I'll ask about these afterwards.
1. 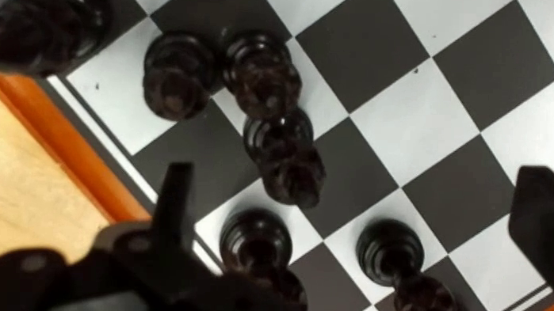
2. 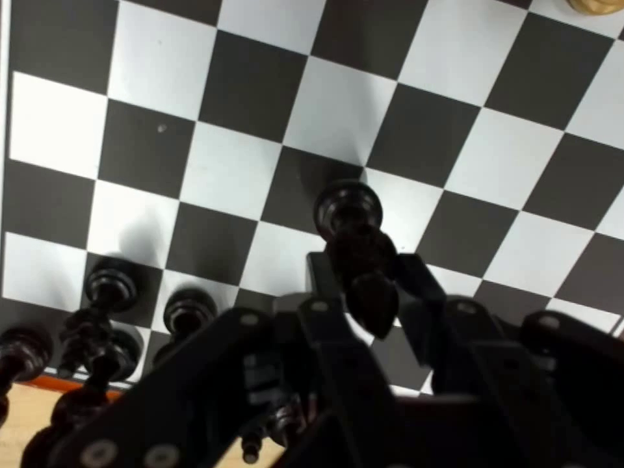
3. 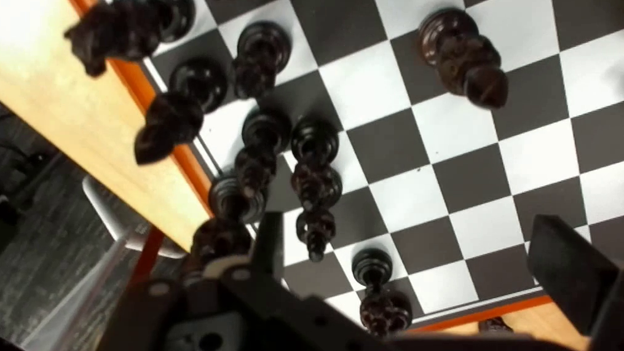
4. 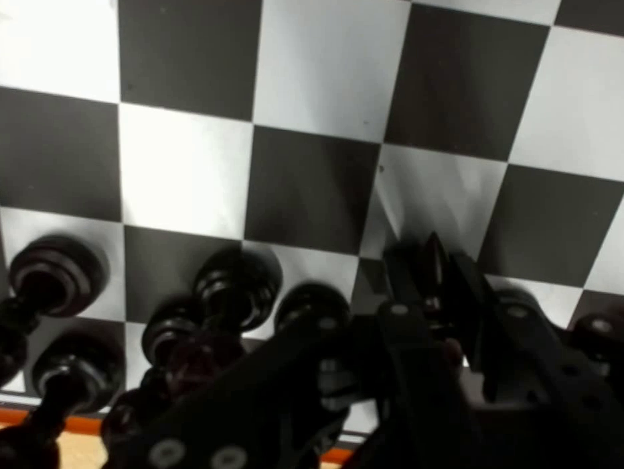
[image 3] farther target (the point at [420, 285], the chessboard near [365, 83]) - the point at [420, 285]
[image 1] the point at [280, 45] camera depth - 21.9 cm
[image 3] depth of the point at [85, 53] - 15.6 cm
